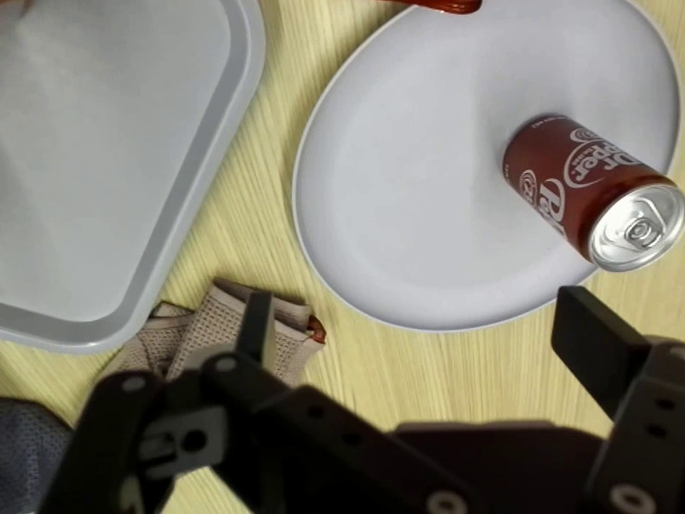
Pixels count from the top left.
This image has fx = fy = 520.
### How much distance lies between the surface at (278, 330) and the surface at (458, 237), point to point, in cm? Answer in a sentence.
In the real scene, the surface at (278, 330) and the surface at (458, 237) are separated by 15.2 centimeters, point to point.

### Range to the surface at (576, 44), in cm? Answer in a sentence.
Along the camera's viewing axis, the surface at (576, 44) is 32.3 centimeters out.

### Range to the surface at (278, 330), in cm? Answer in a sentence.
From where the picture was taken, the surface at (278, 330) is about 39.1 centimeters away.

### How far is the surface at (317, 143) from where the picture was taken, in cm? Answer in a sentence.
Relative to the camera, the surface at (317, 143) sits at a depth of 32.8 centimeters.

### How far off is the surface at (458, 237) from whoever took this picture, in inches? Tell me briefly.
The surface at (458, 237) is at a depth of 15.6 inches.

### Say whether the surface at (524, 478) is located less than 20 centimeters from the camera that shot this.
Yep.

